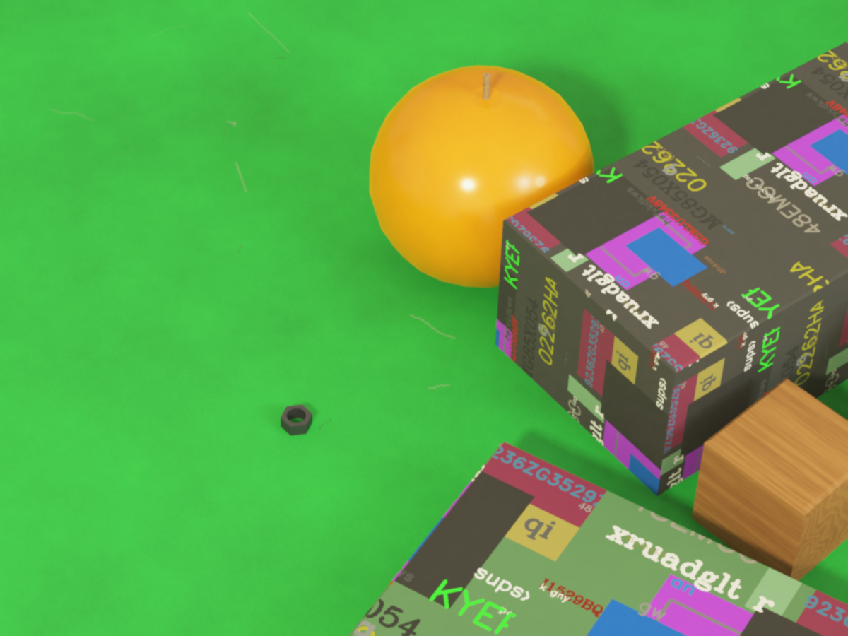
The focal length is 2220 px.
Estimate the true distance between the nut located at (296, 413) and the box located at (690, 274). In inches, please. Use a full sentence.
The Euclidean distance from the nut located at (296, 413) to the box located at (690, 274) measures 5.7 in.
How far would I have to move to get from the surface at (347, 46) to the cube located at (778, 481) in a straight line in inches? Use a full sentence.
The direct distance between the surface at (347, 46) and the cube located at (778, 481) works out to 12.0 in.
Give me the range from the camera to the cube located at (778, 481). In inches, please. Use a full sentence.
Relative to the camera, the cube located at (778, 481) sits at a depth of 27.8 in.
Find the distance between the nut located at (296, 413) and the camera. In inches, please. Use a full sentence.
Seen from the camera, the nut located at (296, 413) lies at a depth of 30.5 in.
Does the box located at (690, 274) sit beyond the 54 in mark from the camera? Return a boolean.
False
Estimate how far from the lens the surface at (762, 463) is. In inches, please. Use a full sentence.
The distance between the lens and the surface at (762, 463) is 28.0 in.
